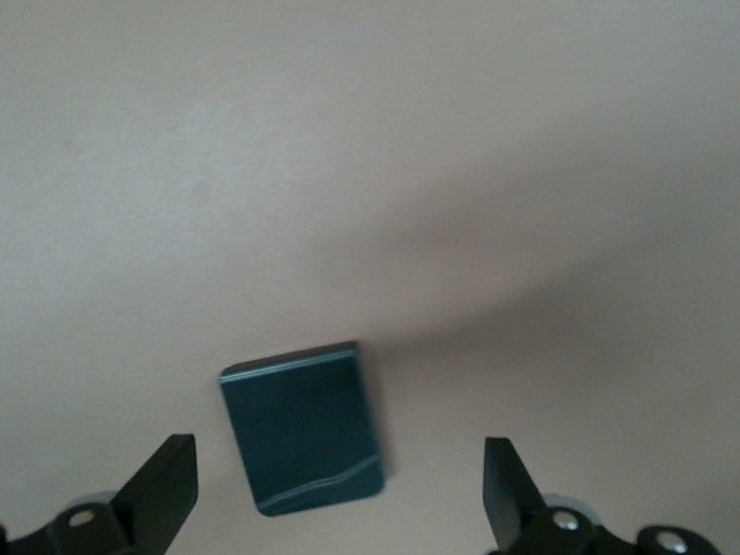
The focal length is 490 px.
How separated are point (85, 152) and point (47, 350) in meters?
0.11

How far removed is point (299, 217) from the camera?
0.25 m

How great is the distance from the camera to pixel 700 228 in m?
0.25

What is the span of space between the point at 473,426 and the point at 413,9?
0.22 meters

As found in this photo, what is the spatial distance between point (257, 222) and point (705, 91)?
0.23m

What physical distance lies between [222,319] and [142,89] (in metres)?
0.12

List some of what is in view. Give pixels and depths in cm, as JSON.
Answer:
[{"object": "black phone", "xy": [303, 428], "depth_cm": 25.6}]

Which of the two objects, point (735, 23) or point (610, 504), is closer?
point (735, 23)

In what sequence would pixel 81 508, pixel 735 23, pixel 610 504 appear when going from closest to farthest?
pixel 81 508 < pixel 735 23 < pixel 610 504

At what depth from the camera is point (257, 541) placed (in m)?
0.28

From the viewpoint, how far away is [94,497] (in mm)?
263

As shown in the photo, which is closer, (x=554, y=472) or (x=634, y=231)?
(x=634, y=231)

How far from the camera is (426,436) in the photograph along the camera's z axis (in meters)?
0.27

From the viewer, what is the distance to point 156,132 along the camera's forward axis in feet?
0.81

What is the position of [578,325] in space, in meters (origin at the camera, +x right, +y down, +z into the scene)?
(0.111, 0.025, 0.259)

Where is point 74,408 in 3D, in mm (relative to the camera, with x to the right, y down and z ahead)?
(-163, 72, 272)

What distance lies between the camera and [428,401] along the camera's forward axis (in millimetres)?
268

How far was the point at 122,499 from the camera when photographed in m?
0.12
